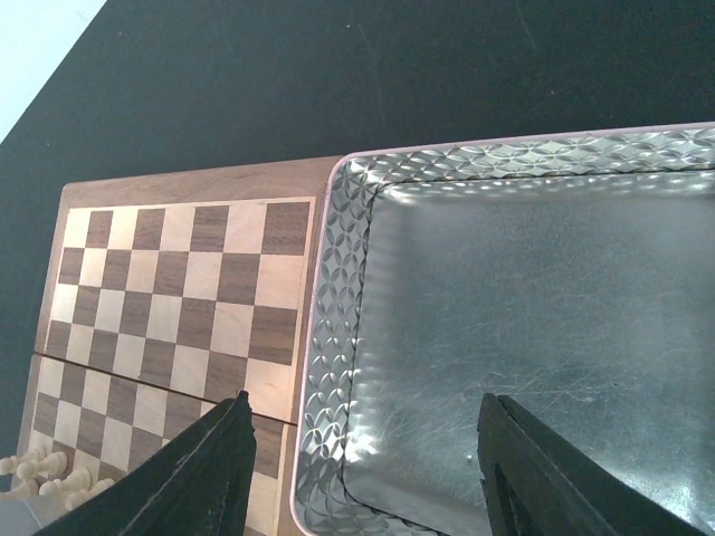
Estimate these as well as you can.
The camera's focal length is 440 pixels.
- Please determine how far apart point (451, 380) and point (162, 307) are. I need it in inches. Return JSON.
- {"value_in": 7.5}
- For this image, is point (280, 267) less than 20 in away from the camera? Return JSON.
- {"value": true}
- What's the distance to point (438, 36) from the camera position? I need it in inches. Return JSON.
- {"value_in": 9.4}
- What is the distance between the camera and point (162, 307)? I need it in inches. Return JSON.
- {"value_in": 11.2}
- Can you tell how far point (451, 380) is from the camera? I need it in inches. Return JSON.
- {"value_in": 8.2}
